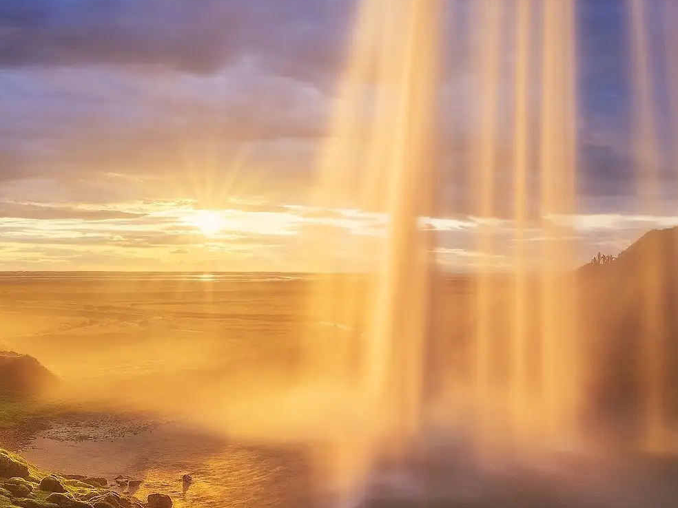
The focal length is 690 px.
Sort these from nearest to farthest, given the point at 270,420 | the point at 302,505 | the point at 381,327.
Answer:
the point at 302,505 → the point at 270,420 → the point at 381,327

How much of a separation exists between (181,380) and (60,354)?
22.6m

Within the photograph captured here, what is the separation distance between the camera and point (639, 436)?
42150mm

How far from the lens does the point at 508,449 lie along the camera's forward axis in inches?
1576

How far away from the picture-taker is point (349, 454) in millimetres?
39277

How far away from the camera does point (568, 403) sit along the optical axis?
49535mm

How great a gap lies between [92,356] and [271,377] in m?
23.6

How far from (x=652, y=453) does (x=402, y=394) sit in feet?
70.9

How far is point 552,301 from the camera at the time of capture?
61039mm

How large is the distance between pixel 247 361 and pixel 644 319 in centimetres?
3908

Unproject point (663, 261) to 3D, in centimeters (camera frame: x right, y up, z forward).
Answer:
(2576, -62, 5517)

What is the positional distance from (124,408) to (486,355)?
32.0m

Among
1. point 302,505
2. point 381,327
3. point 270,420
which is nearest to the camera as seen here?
point 302,505

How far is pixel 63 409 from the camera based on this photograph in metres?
48.5

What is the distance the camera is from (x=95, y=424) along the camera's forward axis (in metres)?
45.2

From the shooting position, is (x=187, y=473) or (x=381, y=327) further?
(x=381, y=327)

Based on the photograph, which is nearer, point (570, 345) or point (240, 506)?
point (240, 506)

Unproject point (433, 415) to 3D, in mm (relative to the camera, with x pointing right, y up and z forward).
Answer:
(6705, -11625, 49487)

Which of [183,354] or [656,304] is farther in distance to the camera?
[183,354]

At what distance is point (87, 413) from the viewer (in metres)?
47.8

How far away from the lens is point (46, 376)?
54.7m

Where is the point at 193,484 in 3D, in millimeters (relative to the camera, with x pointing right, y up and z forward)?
(-7225, -11497, 34043)

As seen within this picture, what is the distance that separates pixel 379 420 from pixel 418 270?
89.4ft
